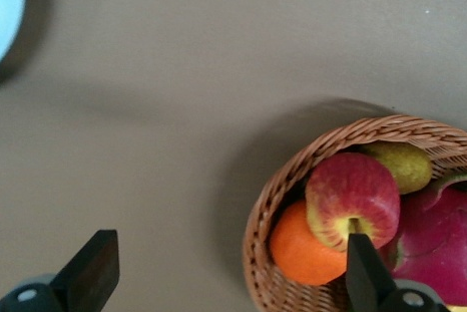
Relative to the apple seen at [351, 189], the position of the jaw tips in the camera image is lower.
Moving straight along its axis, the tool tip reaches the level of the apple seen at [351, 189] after 10.5 cm.
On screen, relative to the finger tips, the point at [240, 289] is lower.
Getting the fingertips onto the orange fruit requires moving 5.0 cm to the right, 7.6 cm down and 14.5 cm forward.
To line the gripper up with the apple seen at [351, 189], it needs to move 7.5 cm to the right.
